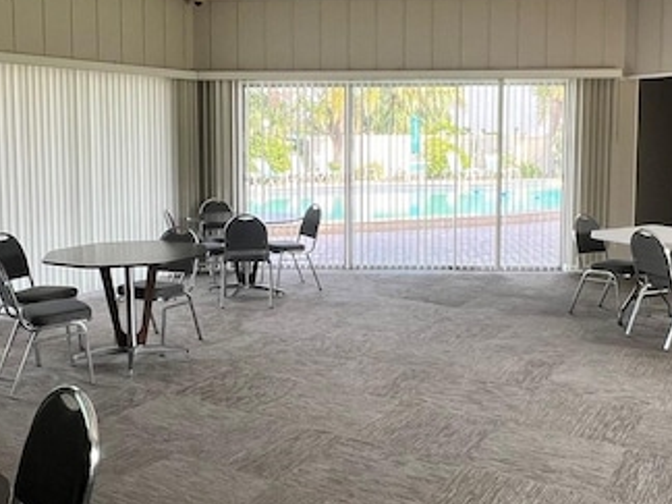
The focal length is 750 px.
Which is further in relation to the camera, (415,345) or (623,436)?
(415,345)

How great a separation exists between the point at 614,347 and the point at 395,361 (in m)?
1.71

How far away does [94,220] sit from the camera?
767 cm

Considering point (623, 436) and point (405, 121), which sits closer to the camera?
point (623, 436)

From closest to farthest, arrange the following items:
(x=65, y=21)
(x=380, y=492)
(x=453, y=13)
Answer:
(x=380, y=492)
(x=65, y=21)
(x=453, y=13)

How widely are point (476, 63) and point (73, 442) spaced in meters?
7.34

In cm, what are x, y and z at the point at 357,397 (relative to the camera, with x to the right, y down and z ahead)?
(13, 88, 465)

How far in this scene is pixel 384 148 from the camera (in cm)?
872

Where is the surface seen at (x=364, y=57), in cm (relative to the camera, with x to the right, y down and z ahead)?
(33, -226, 851)

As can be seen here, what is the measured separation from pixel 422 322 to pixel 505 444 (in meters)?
2.52

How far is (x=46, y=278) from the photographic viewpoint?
717cm

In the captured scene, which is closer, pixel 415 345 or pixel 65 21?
pixel 415 345

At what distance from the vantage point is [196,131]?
883 cm

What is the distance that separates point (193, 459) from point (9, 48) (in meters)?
4.48

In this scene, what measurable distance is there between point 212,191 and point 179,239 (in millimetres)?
3017

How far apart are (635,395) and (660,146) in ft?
18.0

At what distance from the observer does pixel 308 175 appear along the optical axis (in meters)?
8.80

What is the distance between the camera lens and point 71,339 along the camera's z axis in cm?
585

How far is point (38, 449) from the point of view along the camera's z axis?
7.01 ft

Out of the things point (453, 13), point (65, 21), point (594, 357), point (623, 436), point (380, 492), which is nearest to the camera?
point (380, 492)

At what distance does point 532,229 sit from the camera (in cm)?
878

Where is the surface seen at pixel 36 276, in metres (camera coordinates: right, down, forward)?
(-2.82, 0.22, 7.04)

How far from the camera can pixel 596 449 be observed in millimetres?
3904
